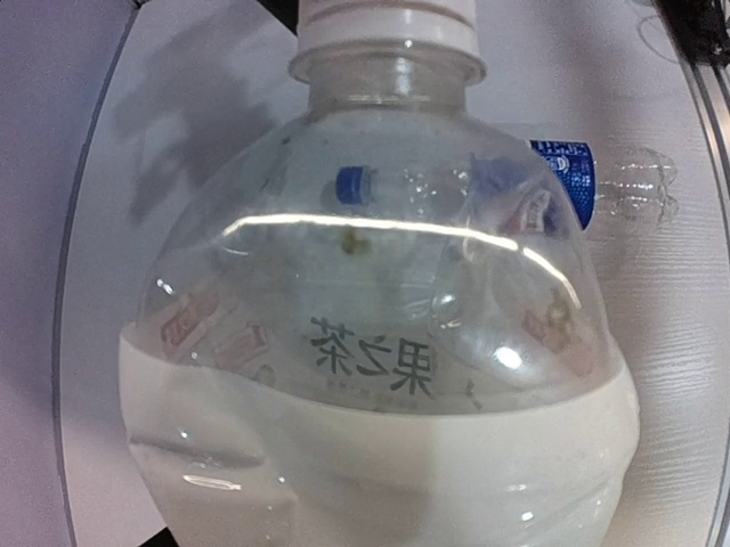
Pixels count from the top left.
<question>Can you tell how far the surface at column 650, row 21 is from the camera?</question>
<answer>Somewhere near 10 in.</answer>
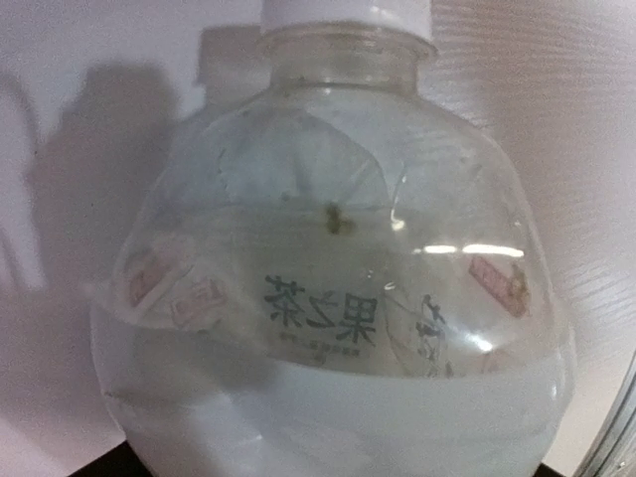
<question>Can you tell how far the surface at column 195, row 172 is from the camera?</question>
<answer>Somewhere near 4 in.</answer>
